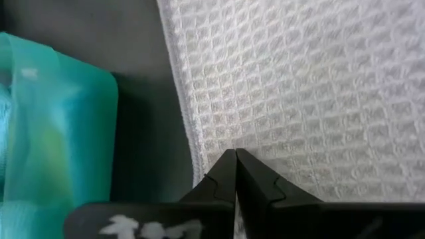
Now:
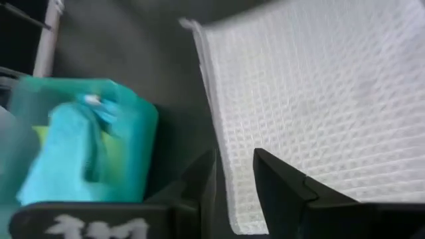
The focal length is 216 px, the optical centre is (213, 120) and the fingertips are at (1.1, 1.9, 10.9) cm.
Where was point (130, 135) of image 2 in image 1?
[66, 122]
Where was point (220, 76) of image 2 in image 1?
[183, 20]
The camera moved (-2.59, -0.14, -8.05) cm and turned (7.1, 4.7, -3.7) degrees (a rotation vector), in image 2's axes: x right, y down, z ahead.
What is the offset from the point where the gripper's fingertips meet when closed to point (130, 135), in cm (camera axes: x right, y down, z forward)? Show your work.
Same point in image 1: (66, 122)
Lens distortion: small
With the camera's turn undone = (66, 122) rotated by (-7.1, -4.7, 3.7) degrees = (37, 139)
Disparity in x = 37 - 130 = -93 px
Pixels from centre = 37 - 213 = -176 px
Depth = (focal length × move right - pixels from centre × move ahead) / disparity = (216 × (-2.59) - (-176) × (-8.05)) / (-93) = (-559.44 - 1416.8) / (-93) = -1976.24 / (-93) = 21.2 cm
Right of the camera = (x - centre x) × depth / focal length = (130 - 213) × 21.2 / 216 = -8.1 cm
Down from the camera = (y - centre y) × depth / focal length = (135 - 120) × 21.2 / 216 = 1.5 cm
From the fingertips = (right, down, depth) - fingertips = (-8.1, 1.5, 21.2) - (1.1, 1.9, 10.9) = (-9.2, -0.4, 10.3) cm
Between the fingers? no
